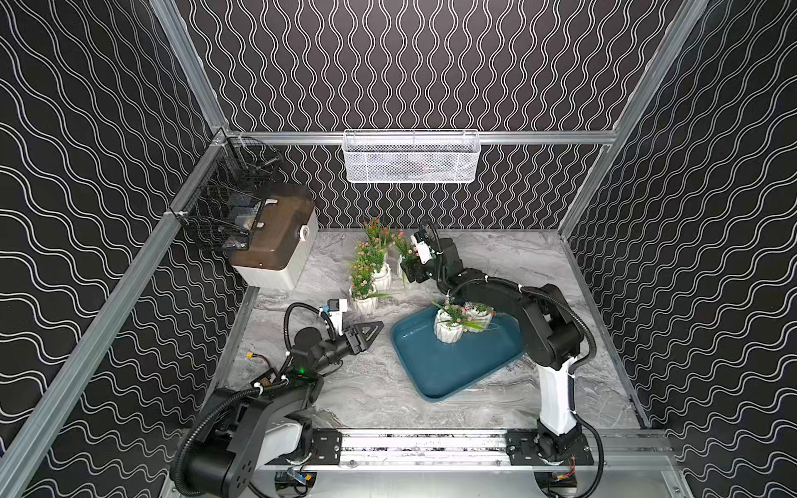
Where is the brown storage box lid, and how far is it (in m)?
(291, 205), 1.011 m
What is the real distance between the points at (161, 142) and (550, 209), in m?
1.22
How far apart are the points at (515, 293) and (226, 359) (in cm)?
86.6
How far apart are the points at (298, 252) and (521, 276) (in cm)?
76.1
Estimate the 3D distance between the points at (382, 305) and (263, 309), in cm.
38.6
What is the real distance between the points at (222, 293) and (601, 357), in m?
1.15
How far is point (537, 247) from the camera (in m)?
1.18
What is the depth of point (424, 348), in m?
0.93
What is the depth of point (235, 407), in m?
0.48
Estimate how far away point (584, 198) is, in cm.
110.9
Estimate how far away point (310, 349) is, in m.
0.65
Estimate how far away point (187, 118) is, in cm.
81.1
